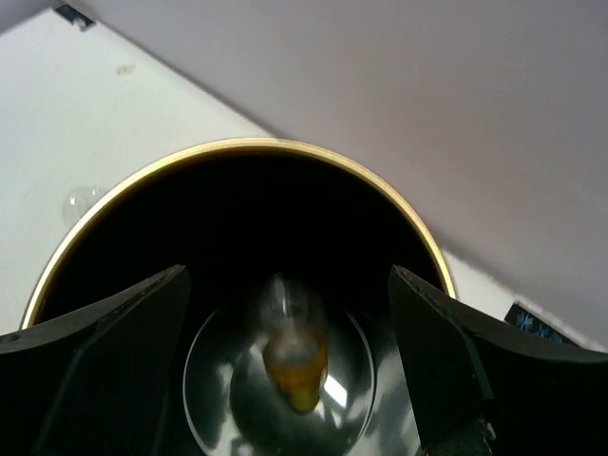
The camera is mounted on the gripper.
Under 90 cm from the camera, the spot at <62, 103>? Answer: Yep
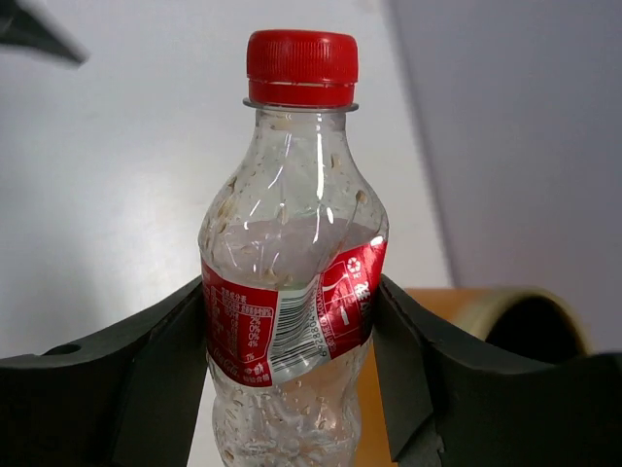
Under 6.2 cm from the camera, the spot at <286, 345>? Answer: Nope
